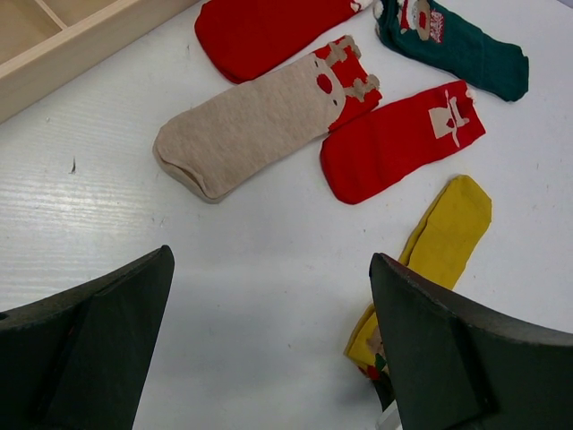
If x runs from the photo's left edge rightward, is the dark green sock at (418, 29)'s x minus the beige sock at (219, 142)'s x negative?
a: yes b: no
b
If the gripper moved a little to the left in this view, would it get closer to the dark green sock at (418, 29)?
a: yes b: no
b
